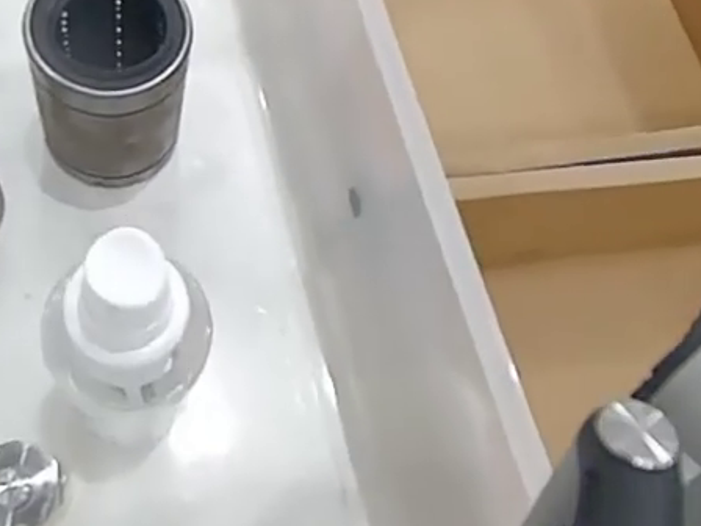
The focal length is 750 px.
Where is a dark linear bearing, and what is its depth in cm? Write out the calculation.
Pixel: (108, 75)
Endpoints: (34, 87), (188, 61)
Apparent span = sqrt((188 - 34)^2 + (87 - 61)^2) = 156 px
Actual span ≈ 4.7 cm
Distance = focal length * actual span / apparent span = 750 * 4.7 / 156 = 22.6 cm
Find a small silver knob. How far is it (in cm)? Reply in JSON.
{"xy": [17, 489], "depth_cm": 20.2}
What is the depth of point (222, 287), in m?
0.279
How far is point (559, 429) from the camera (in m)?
0.273
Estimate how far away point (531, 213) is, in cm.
24.8
